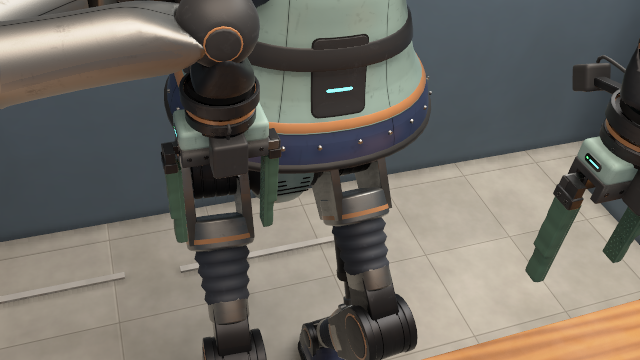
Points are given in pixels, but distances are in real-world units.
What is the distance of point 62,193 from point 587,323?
4.693ft

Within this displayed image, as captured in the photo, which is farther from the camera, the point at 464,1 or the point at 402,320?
the point at 464,1

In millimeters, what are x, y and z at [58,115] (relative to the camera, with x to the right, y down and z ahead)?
(-669, -165, 1569)

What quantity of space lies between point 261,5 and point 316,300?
3.744 ft

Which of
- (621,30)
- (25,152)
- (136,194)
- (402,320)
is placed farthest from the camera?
(621,30)

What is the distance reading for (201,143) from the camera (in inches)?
21.47

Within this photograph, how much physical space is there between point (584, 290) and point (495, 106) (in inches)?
26.12

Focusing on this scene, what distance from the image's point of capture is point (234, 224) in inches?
40.72

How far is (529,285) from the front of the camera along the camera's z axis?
5.948 feet

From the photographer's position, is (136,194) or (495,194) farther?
(495,194)

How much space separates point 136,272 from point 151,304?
12.4 centimetres

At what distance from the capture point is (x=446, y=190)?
2.098 meters

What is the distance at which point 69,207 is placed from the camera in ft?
5.821

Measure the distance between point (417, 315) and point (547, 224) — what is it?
1.216 meters

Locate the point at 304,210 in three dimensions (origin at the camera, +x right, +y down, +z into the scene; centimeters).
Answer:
(-5.0, 9.8, 197.1)

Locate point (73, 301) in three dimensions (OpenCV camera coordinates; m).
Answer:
(-0.661, 0.326, 1.644)

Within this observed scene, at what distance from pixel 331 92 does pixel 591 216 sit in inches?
62.76

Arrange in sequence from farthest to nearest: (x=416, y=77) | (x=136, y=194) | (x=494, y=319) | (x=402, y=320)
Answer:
(x=136, y=194), (x=494, y=319), (x=402, y=320), (x=416, y=77)

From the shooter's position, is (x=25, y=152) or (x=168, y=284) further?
(x=168, y=284)

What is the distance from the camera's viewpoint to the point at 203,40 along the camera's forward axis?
46.9 cm

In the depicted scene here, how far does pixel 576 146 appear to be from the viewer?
7.697ft

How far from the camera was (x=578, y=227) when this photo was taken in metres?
2.014

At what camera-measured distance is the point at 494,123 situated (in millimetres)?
2142
